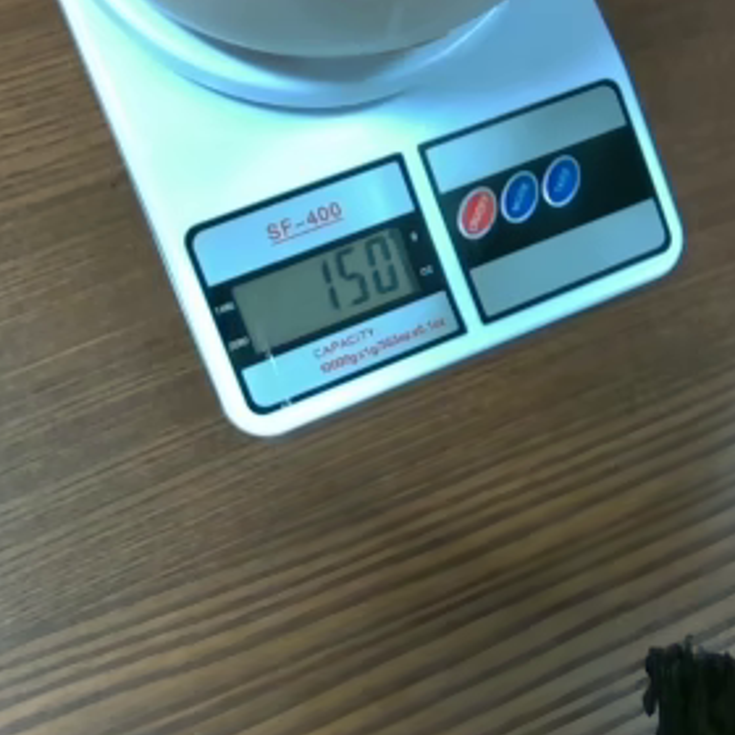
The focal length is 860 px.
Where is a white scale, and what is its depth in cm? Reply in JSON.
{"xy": [402, 227], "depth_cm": 24.4}
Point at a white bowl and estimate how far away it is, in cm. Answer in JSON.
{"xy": [282, 9], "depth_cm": 17.3}
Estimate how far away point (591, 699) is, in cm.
25.7
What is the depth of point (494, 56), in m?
0.25
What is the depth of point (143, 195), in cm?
23.5
